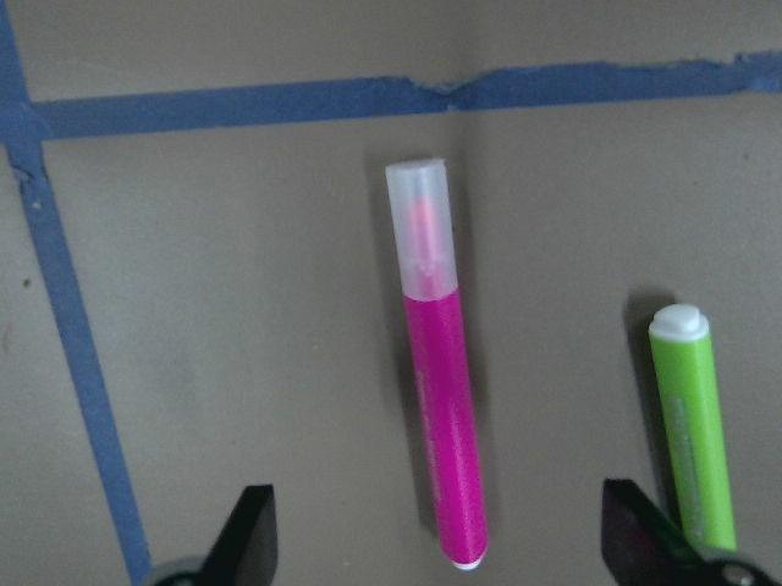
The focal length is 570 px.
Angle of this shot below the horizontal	69°
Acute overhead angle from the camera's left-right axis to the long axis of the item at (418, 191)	81°
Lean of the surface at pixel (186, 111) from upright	89°
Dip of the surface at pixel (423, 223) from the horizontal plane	8°
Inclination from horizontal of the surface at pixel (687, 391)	24°
